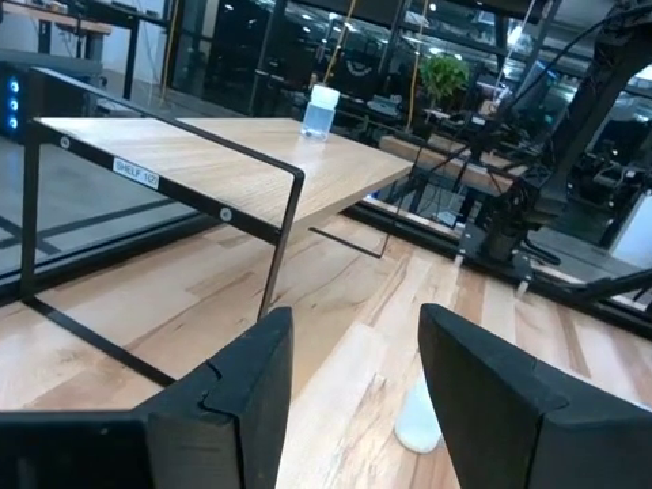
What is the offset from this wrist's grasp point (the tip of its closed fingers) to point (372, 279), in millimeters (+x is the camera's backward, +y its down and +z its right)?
(-472, 26, 54)

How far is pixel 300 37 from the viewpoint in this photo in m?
3.51

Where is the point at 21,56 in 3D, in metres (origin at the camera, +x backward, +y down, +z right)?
(-3.001, -1.314, -2.131)

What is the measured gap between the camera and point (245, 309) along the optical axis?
431 mm

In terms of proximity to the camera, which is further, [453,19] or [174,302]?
[453,19]

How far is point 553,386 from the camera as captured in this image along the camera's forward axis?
0.07 m

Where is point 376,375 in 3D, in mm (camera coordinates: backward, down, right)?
(-394, 118, 45)

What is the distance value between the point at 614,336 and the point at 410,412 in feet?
1.59

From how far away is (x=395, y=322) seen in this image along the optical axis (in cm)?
49.5

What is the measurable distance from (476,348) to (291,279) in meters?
0.44

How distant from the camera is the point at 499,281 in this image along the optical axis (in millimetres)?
716

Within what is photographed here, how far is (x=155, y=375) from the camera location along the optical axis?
0.32 meters

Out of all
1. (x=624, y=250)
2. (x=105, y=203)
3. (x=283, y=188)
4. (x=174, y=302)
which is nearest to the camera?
(x=283, y=188)

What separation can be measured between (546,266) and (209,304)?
2.007 ft

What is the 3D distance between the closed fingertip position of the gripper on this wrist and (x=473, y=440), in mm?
39

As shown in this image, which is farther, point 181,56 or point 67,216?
point 181,56

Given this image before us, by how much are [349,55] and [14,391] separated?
11.452ft

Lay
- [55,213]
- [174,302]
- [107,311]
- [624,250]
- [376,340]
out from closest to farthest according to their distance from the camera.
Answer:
[107,311], [174,302], [376,340], [55,213], [624,250]

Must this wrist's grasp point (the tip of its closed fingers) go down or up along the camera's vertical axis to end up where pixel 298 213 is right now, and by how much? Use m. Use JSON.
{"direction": "up", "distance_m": 0.039}

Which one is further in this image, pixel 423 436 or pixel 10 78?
pixel 10 78

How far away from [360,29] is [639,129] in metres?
2.48

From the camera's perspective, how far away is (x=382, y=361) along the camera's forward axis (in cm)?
41.7

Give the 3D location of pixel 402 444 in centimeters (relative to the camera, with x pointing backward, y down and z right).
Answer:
(-32.6, 14.9, 5.7)

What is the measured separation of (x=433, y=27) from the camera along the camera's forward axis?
10.621 ft

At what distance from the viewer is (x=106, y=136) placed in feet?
0.99

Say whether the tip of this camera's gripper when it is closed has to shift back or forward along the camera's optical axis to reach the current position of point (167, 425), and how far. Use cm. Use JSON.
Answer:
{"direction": "back", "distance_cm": 7.2}

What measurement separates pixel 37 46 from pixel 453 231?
382.9 centimetres
